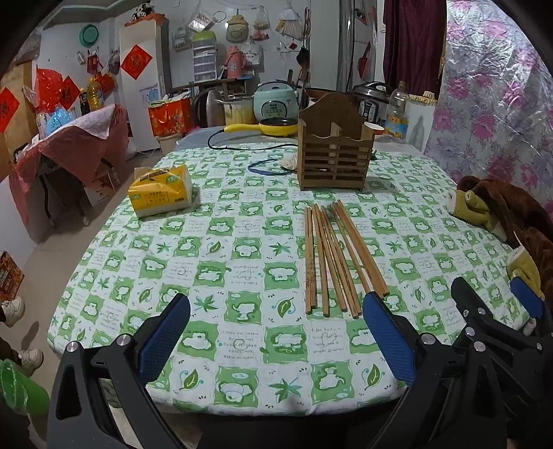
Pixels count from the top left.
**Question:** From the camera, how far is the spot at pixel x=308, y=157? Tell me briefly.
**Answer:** The z-distance from the camera to the spot at pixel x=308, y=157 is 38.2 cm.

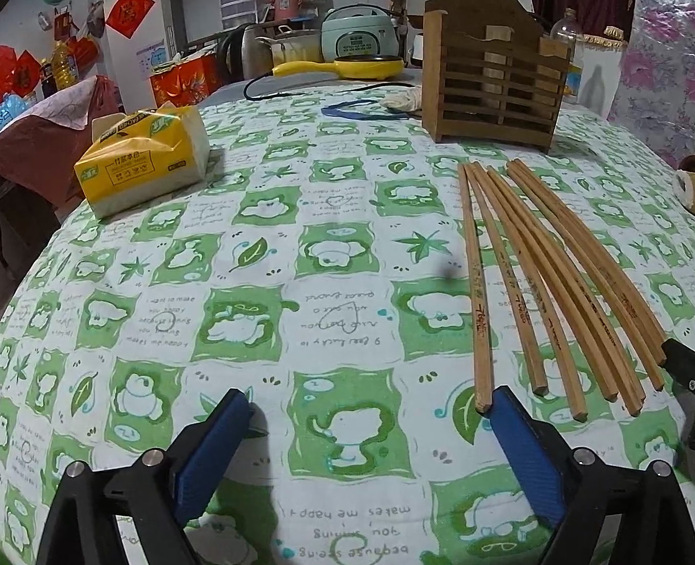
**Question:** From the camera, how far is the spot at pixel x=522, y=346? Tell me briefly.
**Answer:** The z-distance from the camera to the spot at pixel x=522, y=346 is 12.3 cm.

